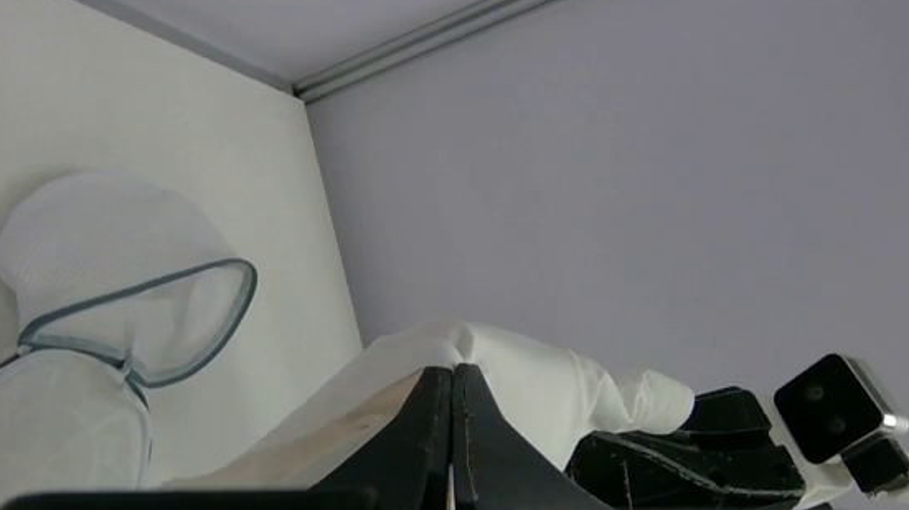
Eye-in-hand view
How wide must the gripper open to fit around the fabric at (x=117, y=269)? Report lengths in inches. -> 7.8 in or so.
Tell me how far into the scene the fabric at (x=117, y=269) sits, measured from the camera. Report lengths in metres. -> 0.462 m.
